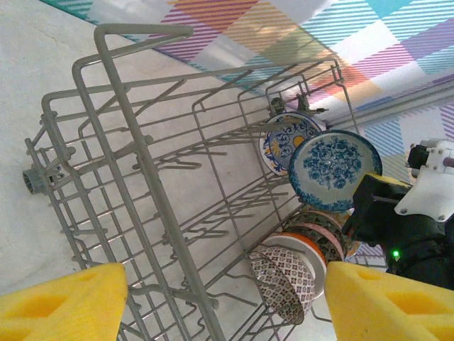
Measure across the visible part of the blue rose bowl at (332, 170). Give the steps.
Real size ~ 11.8 cm
Edge pixels: (302, 202), (360, 136)
Size in the image = sqrt((360 - 302)**2 + (202 - 136)**2) = 88 px
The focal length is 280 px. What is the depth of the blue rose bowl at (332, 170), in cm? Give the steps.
Depth = focal length * real size / size in the image = 280 * 11.8 / 88 = 37.5 cm
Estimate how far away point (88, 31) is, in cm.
37.4
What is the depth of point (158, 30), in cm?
15.0
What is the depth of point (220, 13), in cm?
39.8
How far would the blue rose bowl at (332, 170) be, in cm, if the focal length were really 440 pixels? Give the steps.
Depth = focal length * real size / size in the image = 440 * 11.8 / 88 = 59.0 cm
